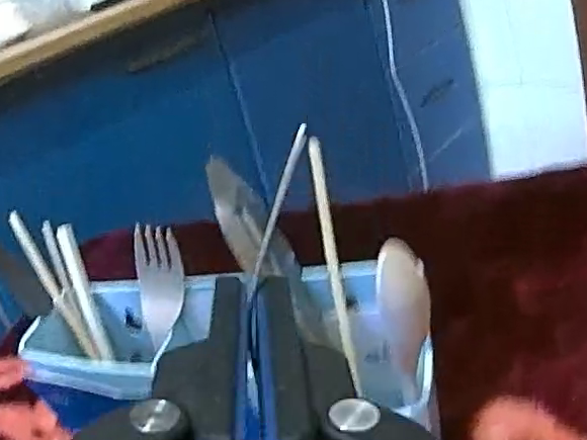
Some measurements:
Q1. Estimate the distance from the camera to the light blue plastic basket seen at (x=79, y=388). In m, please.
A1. 0.25 m

